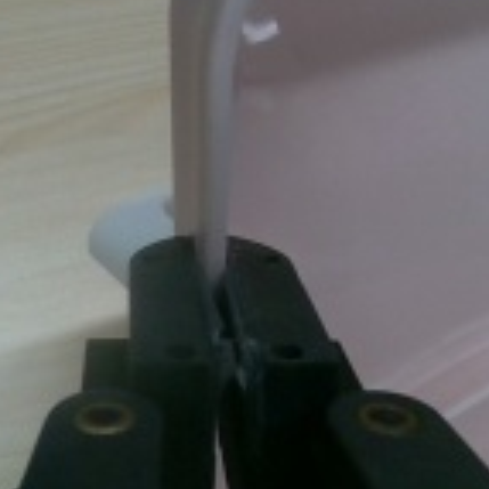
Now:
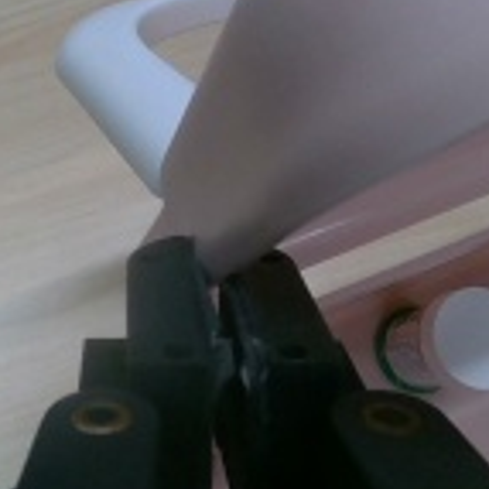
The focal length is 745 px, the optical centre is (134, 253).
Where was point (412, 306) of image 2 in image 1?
hidden
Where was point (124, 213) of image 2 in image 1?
hidden
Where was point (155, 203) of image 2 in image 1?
hidden
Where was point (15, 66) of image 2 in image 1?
[34, 154]
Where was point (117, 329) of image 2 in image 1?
hidden
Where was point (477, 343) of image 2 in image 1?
out of view
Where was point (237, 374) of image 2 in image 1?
on the gripper
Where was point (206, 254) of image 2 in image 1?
on the gripper
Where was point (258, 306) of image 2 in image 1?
on the gripper
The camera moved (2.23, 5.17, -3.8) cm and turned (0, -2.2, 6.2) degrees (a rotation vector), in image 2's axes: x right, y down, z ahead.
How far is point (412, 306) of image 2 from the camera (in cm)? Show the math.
Match in image 1: hidden, so can't triangulate
Depth by eye ≈ 33.9 cm
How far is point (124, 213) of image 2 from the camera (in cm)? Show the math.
Match in image 1: hidden, so can't triangulate
Depth by eye ≈ 34.4 cm
